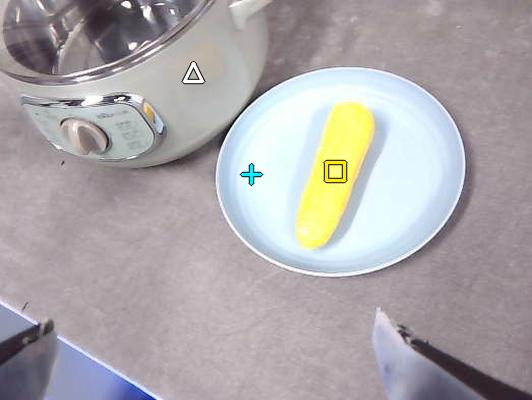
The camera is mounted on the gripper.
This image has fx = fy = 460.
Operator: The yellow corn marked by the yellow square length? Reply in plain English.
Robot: About 13.0 cm.
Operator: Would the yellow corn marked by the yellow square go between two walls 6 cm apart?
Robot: Yes.
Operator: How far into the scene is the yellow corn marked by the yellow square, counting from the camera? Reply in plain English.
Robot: Close to 36.3 cm.
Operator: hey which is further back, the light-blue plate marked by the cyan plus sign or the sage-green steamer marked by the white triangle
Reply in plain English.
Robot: The light-blue plate is deeper.
